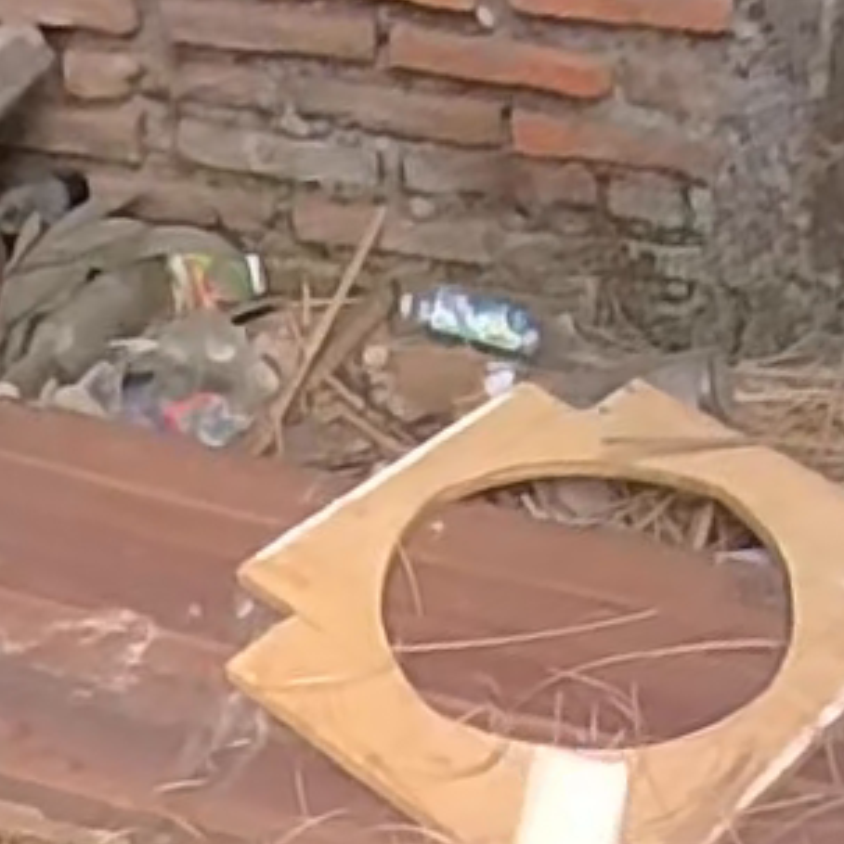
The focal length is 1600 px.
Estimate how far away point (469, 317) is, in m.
1.62
